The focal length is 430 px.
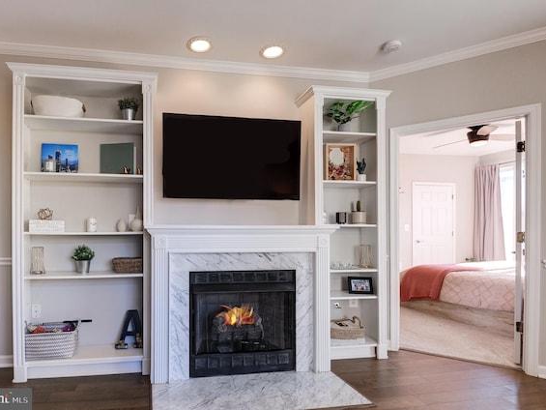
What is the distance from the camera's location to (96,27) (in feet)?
10.2

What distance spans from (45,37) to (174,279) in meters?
2.08

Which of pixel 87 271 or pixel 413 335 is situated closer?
pixel 87 271

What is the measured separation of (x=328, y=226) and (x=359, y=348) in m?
1.18

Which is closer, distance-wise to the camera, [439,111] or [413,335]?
[439,111]

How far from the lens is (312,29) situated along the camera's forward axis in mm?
3173

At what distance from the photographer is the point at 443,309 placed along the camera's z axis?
5.26m

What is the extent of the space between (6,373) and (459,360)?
3612 millimetres

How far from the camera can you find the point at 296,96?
3.94m

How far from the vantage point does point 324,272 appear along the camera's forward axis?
11.2ft

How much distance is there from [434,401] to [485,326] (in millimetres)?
2309

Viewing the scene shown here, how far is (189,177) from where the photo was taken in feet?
11.3

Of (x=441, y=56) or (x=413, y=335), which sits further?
(x=413, y=335)

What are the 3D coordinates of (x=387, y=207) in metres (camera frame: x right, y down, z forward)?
(1.04, 0.02, 3.89)

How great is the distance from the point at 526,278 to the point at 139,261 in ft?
9.92

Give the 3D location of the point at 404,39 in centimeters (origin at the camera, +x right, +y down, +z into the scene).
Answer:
(103, -130, 335)

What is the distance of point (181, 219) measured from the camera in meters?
3.65

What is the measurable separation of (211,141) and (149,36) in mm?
909

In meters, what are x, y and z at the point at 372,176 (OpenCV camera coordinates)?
(0.90, -0.26, 3.89)

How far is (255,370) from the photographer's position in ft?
10.8

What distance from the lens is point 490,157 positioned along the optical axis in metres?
7.87
